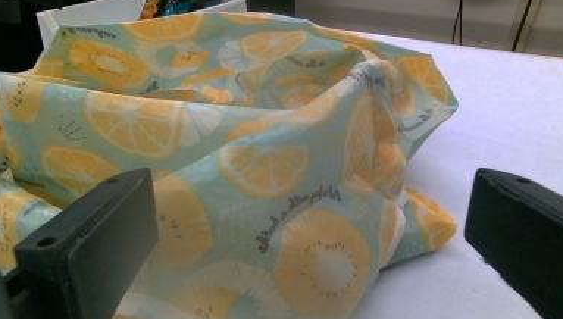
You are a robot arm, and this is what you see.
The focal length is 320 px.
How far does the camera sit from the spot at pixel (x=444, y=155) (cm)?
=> 24.7
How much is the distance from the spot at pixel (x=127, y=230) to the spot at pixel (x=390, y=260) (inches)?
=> 5.6
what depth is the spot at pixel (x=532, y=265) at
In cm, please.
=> 7.0
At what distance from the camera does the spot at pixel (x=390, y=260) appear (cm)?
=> 17.2
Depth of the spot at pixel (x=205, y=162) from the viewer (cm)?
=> 11.2
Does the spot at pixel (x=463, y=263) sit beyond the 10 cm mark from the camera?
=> Yes.
